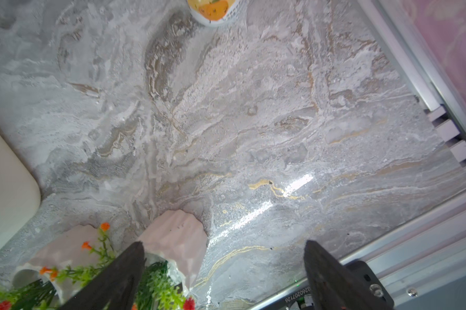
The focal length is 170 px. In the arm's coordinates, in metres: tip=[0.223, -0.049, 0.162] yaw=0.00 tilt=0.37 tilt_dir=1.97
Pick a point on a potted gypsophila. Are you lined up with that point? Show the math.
Potted gypsophila: at (40, 295)
Going straight down, the gripper lands at: (238, 178)
Gap right in the image ≈ -0.250 m
Gap up in the image ≈ -0.139 m
Image right, in the arm's axes = (cos(yaw), sin(yaw)) = (cos(0.00), sin(0.00)) = (1.000, 0.000)
Image up, in the arm's axes = (-sin(yaw), cos(yaw)) = (0.000, 1.000)
Move = gap right × image right + gap up × image up = -0.250 × (1.000, 0.000) + (-0.139) × (0.000, 1.000) = (-0.250, -0.139) m
Target = tip + move = (0.223, -0.049) + (-0.250, -0.139) = (-0.027, -0.188) m
Distance to move = √((-0.250)² + (-0.139)²) = 0.286 m
Lined up (within 0.02 m)? 0.286 ≥ 0.02, so no
